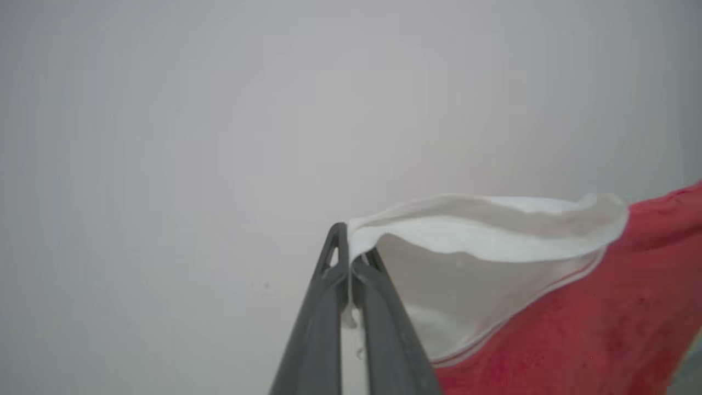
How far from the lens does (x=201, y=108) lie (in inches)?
10.67

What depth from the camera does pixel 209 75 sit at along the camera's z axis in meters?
0.270

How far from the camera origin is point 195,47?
0.272 metres

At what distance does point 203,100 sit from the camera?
0.270 m

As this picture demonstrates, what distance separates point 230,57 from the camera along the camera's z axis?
10.70 inches

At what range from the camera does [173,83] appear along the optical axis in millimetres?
270

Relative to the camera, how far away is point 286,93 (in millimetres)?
273

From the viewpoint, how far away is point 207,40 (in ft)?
0.892
